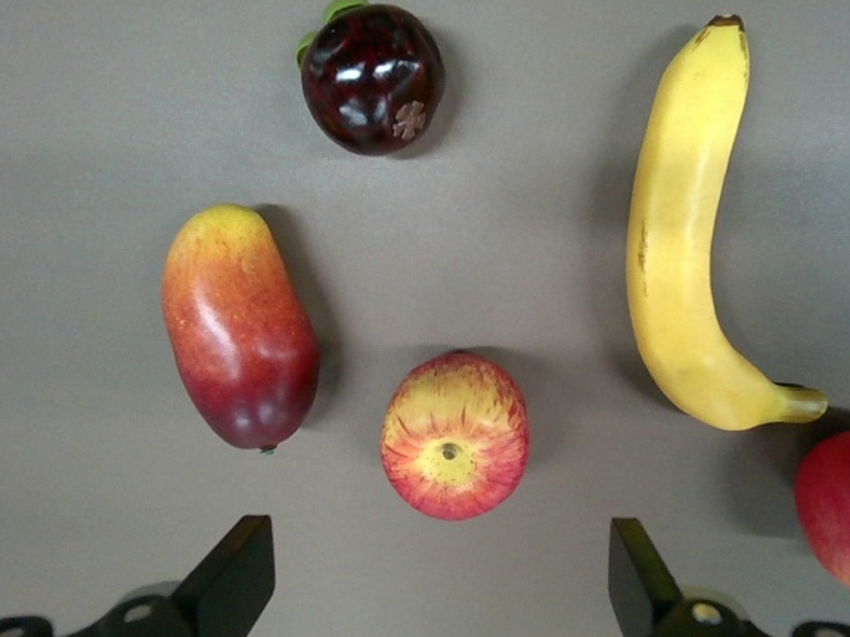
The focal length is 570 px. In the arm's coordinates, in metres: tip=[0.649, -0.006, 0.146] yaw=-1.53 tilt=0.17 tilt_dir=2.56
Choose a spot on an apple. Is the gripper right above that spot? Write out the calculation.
Apple: at (453, 440)
Spot straight below the gripper: (472, 431)
Offset right in the image ~ -0.008 m
Offset up in the image ~ -0.006 m
Image right, in the arm's axes = (cos(yaw), sin(yaw)) = (cos(-1.53), sin(-1.53)) = (0.041, -0.999)
Image up, in the arm's axes = (-sin(yaw), cos(yaw)) = (0.999, 0.041)
Move = offset right * image right + offset up * image up = -0.008 * (0.041, -0.999) + (-0.006) * (0.999, 0.041) = (-0.006, 0.008) m
Target = tip + move = (0.649, -0.006) + (-0.006, 0.008) = (0.643, 0.002) m
Length of the move = sqrt((-0.006)**2 + 0.008**2) = 0.010 m
Lined up (within 0.02 m)? 0.010 < 0.02, so yes
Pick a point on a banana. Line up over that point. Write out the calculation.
Banana: at (710, 381)
Spot straight below the gripper: (472, 431)
Offset right in the image ~ 0.106 m
Offset up in the image ~ 0.015 m
Image right, in the arm's axes = (cos(yaw), sin(yaw)) = (cos(-1.53), sin(-1.53)) = (0.041, -0.999)
Image up, in the arm's axes = (-sin(yaw), cos(yaw)) = (0.999, 0.041)
Move = offset right * image right + offset up * image up = 0.106 * (0.041, -0.999) + 0.015 * (0.999, 0.041) = (0.019, -0.105) m
Target = tip + move = (0.649, -0.006) + (0.019, -0.105) = (0.668, -0.111) m
Length of the move = sqrt(0.019**2 + (-0.105)**2) = 0.107 m
Already lined up (within 0.02 m)? 0.107 >= 0.02, so no
